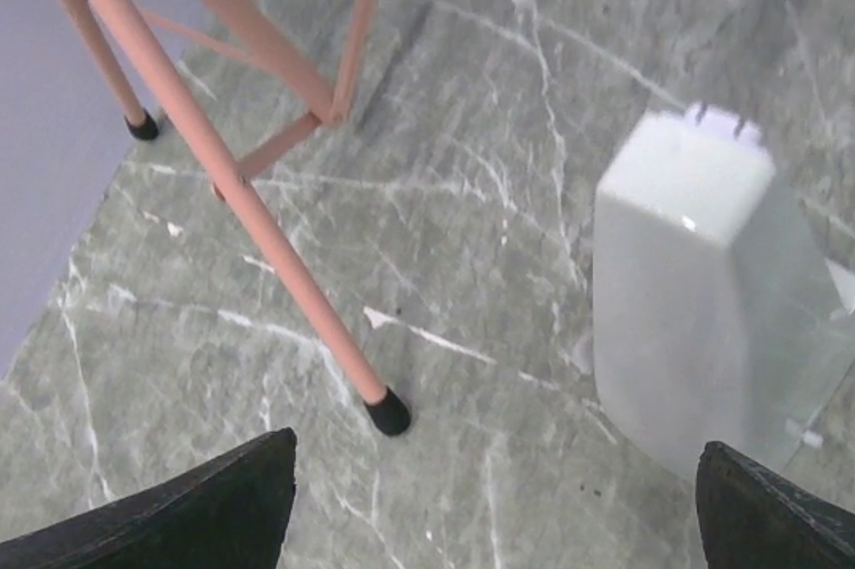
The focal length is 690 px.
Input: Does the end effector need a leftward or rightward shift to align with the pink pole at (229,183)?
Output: Left.
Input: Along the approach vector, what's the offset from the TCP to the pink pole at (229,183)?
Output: 17.2 cm.
